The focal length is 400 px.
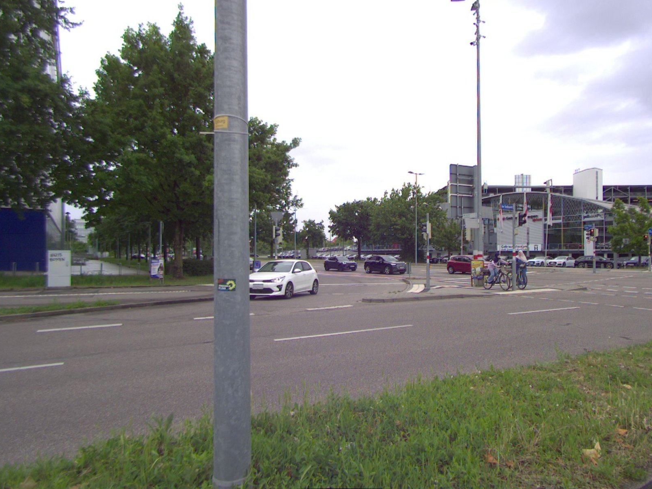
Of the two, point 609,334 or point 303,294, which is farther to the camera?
point 303,294

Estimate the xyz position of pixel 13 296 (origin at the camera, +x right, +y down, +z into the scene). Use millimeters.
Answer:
(-9756, 1562, 13000)

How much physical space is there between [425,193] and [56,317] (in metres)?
59.5

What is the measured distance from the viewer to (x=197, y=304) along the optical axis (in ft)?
40.1

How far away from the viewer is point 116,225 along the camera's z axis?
7156 cm

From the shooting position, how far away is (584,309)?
9.99m

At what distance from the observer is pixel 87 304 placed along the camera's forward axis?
38.3 ft

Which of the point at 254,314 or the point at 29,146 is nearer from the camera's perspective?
the point at 254,314

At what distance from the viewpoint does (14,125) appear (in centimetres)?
1788

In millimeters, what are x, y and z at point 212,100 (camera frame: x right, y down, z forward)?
(-568, -691, 2044)

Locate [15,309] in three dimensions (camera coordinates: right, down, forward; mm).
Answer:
(-7877, 1594, 10586)

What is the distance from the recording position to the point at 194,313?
398 inches

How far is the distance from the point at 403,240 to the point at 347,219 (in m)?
10.8

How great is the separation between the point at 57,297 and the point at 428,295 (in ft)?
39.0

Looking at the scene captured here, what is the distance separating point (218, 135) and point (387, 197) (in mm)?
61391

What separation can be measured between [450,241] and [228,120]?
5642cm

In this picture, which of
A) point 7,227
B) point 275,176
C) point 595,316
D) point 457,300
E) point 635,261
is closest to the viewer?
point 595,316

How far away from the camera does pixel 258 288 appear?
14.8 meters

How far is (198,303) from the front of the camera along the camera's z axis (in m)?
12.3

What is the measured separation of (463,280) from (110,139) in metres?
20.0

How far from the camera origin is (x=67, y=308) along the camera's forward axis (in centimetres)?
1123

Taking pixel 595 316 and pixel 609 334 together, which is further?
pixel 595 316

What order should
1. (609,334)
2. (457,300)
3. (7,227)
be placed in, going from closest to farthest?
(609,334)
(457,300)
(7,227)
